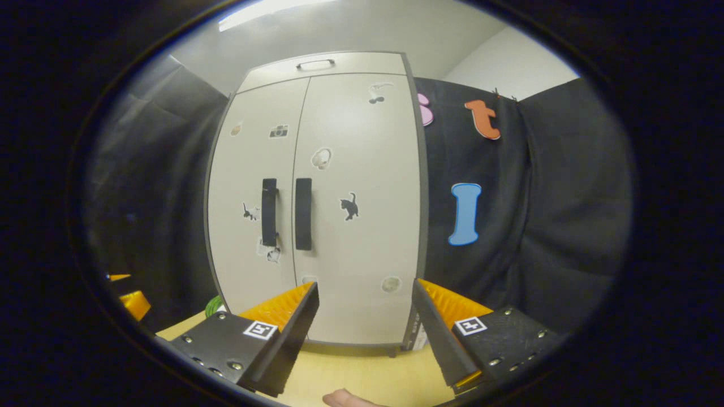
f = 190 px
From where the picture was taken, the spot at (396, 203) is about 34.0 centimeters away.
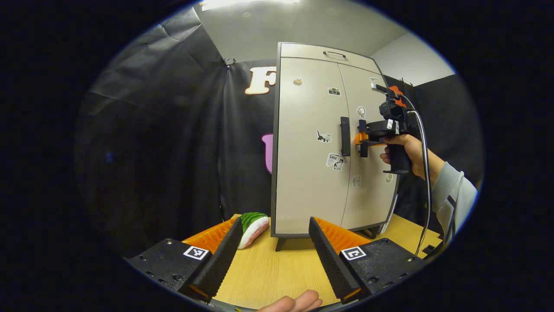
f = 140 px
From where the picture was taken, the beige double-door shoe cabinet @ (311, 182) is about 42.5 centimeters away.
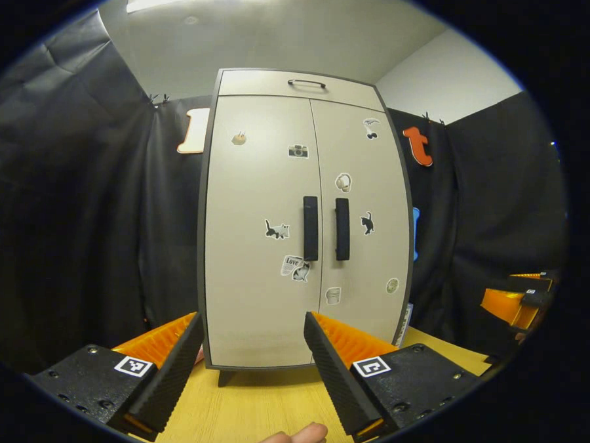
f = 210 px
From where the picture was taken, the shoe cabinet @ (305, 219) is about 40.1 centimeters away.
